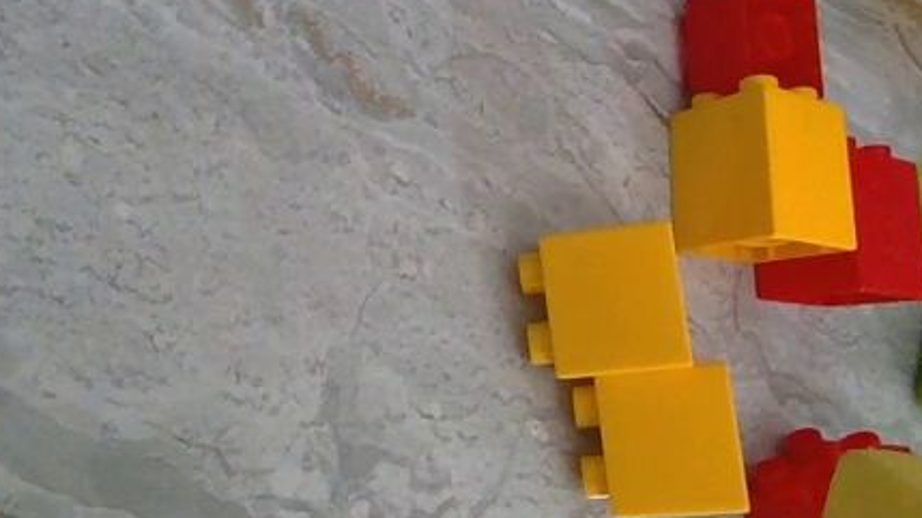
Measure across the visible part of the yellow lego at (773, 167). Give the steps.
Actual size ≈ 4.3 cm
Edge pixels: (673, 177), (848, 160)
Size in the image = √((848 − 673)² + (177 − 160)²) = 176 px
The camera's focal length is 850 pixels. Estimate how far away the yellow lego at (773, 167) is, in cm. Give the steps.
Depth = focal length × actual size / size in the image = 850 × 4.3 / 176 = 20.8 cm
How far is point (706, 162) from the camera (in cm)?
22.0
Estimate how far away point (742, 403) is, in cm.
22.7
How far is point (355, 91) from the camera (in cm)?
18.7
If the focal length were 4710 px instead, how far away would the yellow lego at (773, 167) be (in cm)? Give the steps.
Depth = focal length × actual size / size in the image = 4710 × 4.3 / 176 = 115.1 cm
